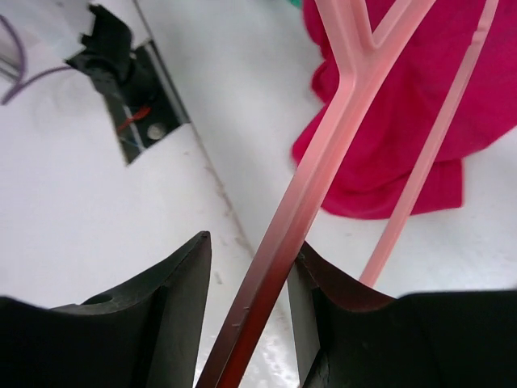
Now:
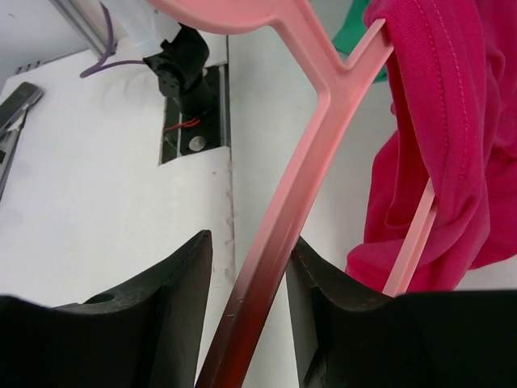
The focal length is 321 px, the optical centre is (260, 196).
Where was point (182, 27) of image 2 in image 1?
[96, 14]
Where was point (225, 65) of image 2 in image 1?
[150, 41]
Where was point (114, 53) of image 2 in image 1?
[28, 68]
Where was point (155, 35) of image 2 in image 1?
[69, 32]
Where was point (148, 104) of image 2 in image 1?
[88, 111]
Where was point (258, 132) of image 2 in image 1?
[213, 97]
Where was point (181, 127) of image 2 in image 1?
[133, 121]
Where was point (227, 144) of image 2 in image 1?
[186, 121]
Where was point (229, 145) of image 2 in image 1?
[188, 121]
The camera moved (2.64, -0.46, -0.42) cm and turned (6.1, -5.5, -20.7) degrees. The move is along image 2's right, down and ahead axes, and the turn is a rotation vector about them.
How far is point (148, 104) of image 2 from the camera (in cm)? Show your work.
Same point in image 1: (88, 111)
Lens distortion: small
Without the rotation = (88, 111) rotated by (-6.1, 5.5, 20.7) degrees = (161, 103)
Shift in x = 161 - 148 = 13 px
Pixels from centre = 161 - 260 = -99 px
Depth = (focal length · move right - pixels from centre · move ahead) / shift = (321 · 2.64 - (-99) · (-0.42)) / 13 = (847.44 - 41.58) / 13 = 805.86 / 13 = 62.0 cm
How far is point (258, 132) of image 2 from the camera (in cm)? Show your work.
Same point in image 1: (213, 97)
Lens distortion: small
Without the rotation = (213, 97) rotated by (-6.1, 5.5, 20.7) degrees = (275, 129)
Shift in x = 275 - 258 = 17 px
Pixels from centre = 275 - 260 = 15 px
Depth = (focal length · move right - pixels from centre · move ahead) / shift = (321 · 2.64 - 15 · (-0.42)) / 17 = (847.44 - (-6.3)) / 17 = 853.74 / 17 = 50.2 cm
